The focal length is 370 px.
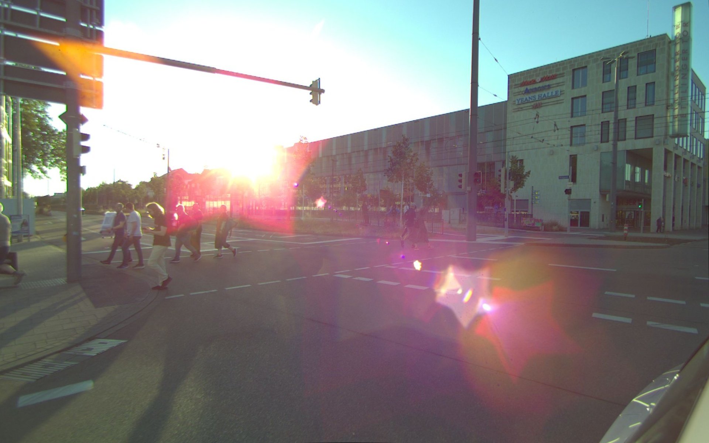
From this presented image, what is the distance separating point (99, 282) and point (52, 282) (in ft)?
3.33

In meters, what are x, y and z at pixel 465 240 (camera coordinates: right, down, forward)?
(5.27, 1.03, 16.77)

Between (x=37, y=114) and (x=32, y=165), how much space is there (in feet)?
18.6

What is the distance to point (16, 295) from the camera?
6.81 meters

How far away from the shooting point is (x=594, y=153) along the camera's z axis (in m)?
44.9

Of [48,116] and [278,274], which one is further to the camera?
[48,116]

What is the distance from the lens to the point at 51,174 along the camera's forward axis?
44.3 m

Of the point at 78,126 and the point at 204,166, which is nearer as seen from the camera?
the point at 78,126

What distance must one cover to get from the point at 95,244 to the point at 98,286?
11.3 metres

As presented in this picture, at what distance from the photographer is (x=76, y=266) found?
33.3 feet

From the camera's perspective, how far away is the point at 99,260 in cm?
1146

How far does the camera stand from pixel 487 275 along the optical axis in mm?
8360

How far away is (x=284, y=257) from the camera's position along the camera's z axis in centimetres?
1156

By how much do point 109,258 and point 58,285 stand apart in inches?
120

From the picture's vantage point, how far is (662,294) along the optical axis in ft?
21.2

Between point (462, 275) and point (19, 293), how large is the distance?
8.97 meters

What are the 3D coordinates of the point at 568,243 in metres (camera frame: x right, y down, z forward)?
(9.28, 1.07, 15.57)

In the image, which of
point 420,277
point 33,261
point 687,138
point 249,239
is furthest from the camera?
point 687,138

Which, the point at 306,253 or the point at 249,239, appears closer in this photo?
the point at 306,253

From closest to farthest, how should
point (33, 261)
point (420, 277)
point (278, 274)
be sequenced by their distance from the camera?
point (420, 277) → point (278, 274) → point (33, 261)

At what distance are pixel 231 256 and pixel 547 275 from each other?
9170mm

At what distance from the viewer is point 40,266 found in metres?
10.2

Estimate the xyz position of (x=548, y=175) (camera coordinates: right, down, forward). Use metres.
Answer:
(26.45, -5.29, 48.76)
